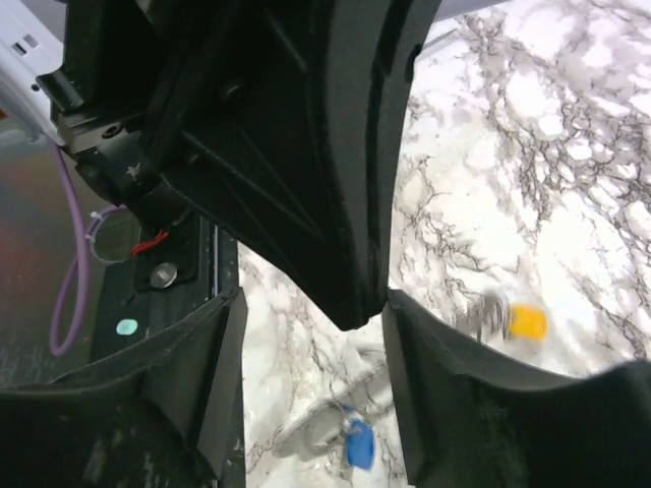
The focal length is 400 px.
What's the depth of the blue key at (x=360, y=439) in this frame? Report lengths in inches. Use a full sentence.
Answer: The camera is separated from the blue key at (x=360, y=439) by 11.6 inches.
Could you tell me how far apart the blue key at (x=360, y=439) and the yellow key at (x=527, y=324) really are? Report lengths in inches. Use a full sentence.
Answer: The segment joining the blue key at (x=360, y=439) and the yellow key at (x=527, y=324) has a length of 6.2 inches.
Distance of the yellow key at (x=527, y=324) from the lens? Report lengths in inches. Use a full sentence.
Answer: The distance from the camera to the yellow key at (x=527, y=324) is 12.4 inches.
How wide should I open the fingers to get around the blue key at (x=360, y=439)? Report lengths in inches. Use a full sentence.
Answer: The estimated width of the blue key at (x=360, y=439) is 0.9 inches.
